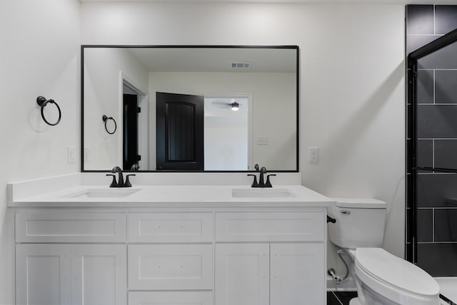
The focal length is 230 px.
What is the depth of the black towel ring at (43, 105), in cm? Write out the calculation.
Edge pixels: (42, 96), (52, 126)
Actual size ~ 19.4 cm
Apparent size = sqrt((52 - 42)**2 + (126 - 96)**2) = 32 px
Distance from the camera = focal length * actual size / apparent size = 230 * 19.4 / 32 = 139.4 cm
